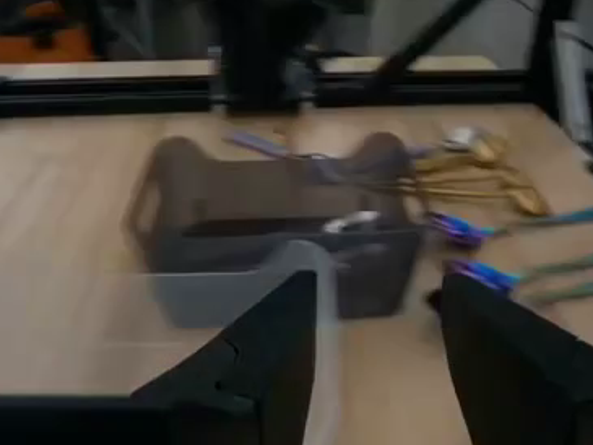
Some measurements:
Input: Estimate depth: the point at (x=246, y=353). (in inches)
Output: 2.8
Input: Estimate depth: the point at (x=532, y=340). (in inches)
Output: 2.8
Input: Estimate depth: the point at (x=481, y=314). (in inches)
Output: 3.2
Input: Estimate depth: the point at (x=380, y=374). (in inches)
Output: 13.0
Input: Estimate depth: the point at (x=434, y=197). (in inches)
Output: 19.4
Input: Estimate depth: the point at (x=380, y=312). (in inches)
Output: 14.5
